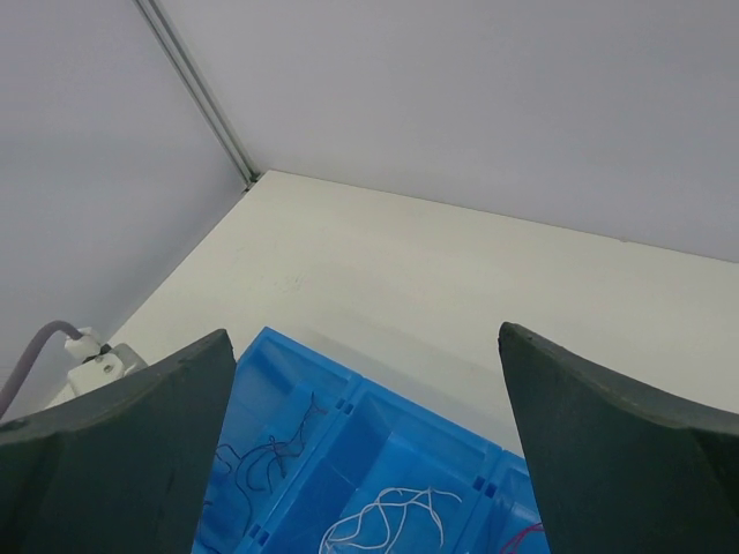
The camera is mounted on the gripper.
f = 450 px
Q: Need to know the nearer one: point 550,38 or point 525,120.
(A) point 550,38 (B) point 525,120
A: (A)
Q: How far is point 245,104 from me, looking through this camera?
(A) 512 millimetres (B) 836 millimetres (C) 1364 millimetres (D) 2225 millimetres
A: (B)
Q: Quick one: point 670,142 or point 213,321, which is farther out from the camera?
(A) point 670,142 (B) point 213,321
A: (B)
Q: For point 635,410 and point 413,149, which is farther from the camera?
(A) point 635,410 (B) point 413,149
A: (B)
Q: So how far is point 525,120 from point 413,149?
(A) 33 millimetres (B) 59 millimetres (C) 105 millimetres (D) 189 millimetres
A: (D)
